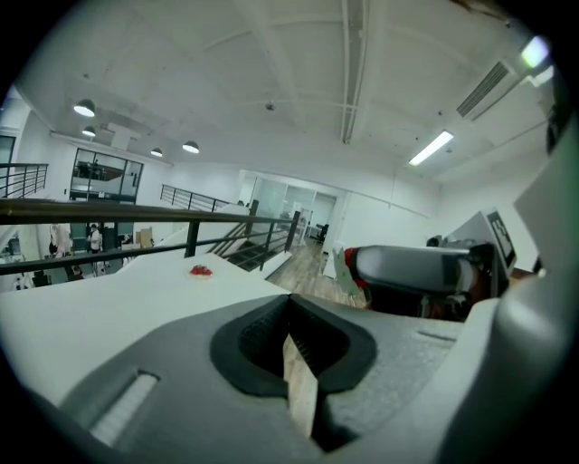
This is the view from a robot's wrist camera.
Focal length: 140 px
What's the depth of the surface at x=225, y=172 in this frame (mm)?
Approximately 4901 mm
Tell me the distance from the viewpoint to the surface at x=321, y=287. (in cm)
Approximately 254.4 cm
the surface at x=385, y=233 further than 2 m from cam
Yes
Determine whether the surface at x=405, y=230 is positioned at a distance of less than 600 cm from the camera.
Yes
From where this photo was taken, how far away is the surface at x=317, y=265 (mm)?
Approximately 3774 mm
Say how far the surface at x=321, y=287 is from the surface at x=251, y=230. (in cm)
Approximately 285.3 cm
